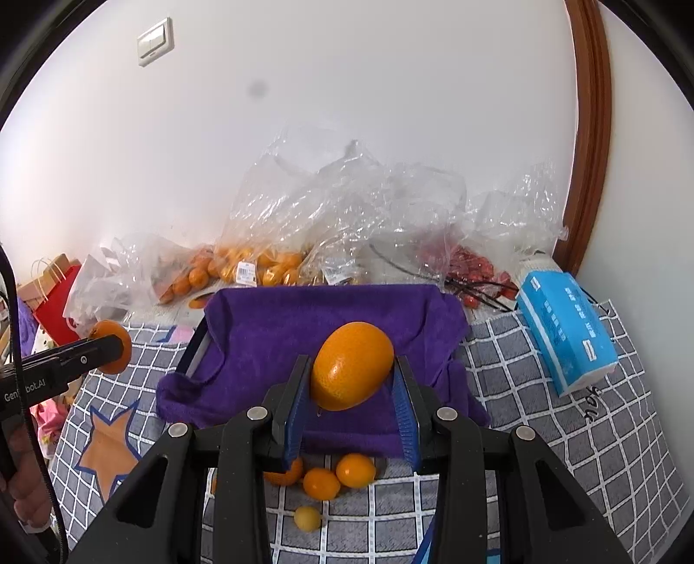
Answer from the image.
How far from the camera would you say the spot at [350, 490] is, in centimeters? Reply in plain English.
The depth of the spot at [350, 490] is 19.8 centimeters.

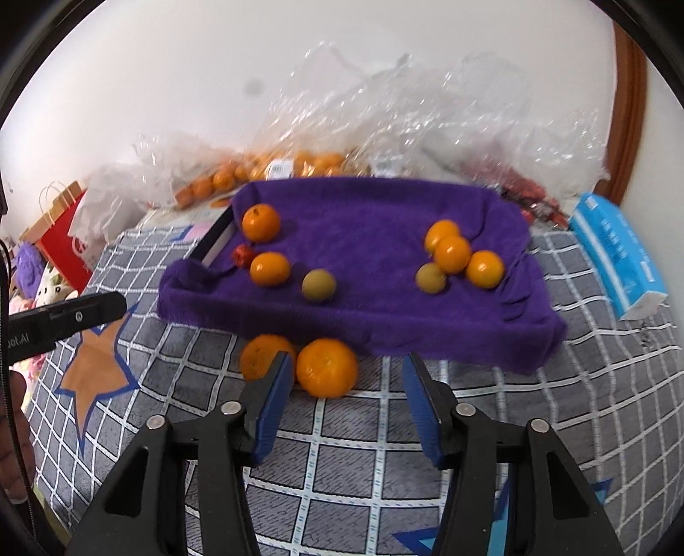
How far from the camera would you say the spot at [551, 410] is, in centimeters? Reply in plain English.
The depth of the spot at [551, 410] is 13.2 centimeters.

